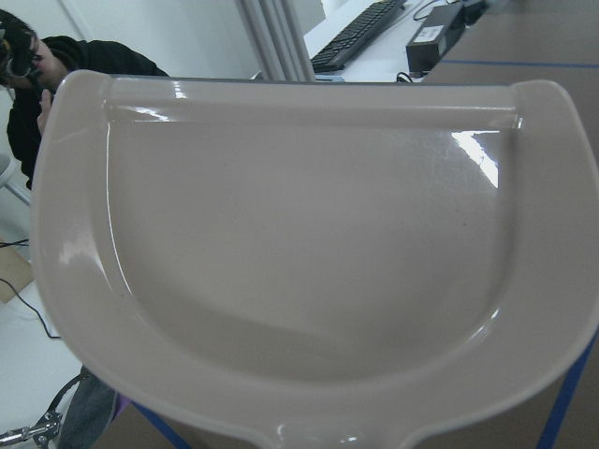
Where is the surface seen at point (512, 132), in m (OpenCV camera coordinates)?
(0.105, -0.047, 0.214)

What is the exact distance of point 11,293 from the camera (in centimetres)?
88.6

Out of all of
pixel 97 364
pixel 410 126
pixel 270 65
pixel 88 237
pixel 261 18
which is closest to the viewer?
pixel 97 364

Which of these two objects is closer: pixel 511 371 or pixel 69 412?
pixel 511 371

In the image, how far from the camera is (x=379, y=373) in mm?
191

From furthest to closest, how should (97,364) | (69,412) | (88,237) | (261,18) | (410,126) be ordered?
(69,412), (261,18), (410,126), (88,237), (97,364)

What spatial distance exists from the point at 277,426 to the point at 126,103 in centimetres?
16.4

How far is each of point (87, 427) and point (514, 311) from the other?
588mm

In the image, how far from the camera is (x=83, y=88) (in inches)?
8.37

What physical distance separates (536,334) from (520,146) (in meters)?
0.09

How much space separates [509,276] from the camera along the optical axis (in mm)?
194

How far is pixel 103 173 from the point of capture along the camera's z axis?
20.7cm

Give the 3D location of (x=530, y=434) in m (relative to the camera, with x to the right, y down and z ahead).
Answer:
(0.190, 0.171, 0.357)

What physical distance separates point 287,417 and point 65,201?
0.434ft

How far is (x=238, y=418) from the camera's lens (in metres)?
0.17

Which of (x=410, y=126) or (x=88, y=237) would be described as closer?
(x=88, y=237)

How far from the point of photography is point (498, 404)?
176 millimetres

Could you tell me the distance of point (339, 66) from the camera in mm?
1026

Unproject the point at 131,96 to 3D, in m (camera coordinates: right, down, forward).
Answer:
(-0.083, -0.065, 0.216)

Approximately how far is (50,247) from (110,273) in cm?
2.6

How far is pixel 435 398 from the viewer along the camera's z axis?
0.581ft

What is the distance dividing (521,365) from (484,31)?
899 millimetres

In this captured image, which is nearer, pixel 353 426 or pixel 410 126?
pixel 353 426
